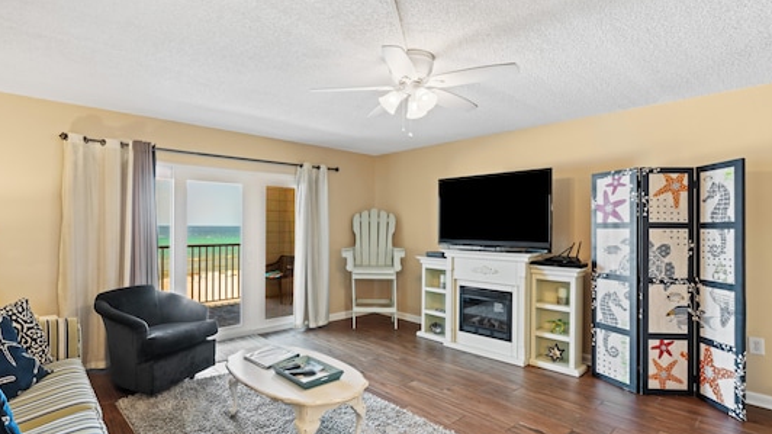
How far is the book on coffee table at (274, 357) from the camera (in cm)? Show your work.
Opposite edges: (244, 357), (298, 354)
Physical size: about 38.4 cm
Size in pixels = sqrt((298 - 244)^2 + (357 - 354)^2) = 54 px
Focal length: about 390 px
Distance = focal length * physical size / size in pixels = 390 * 38.4 / 54 = 277.3 cm
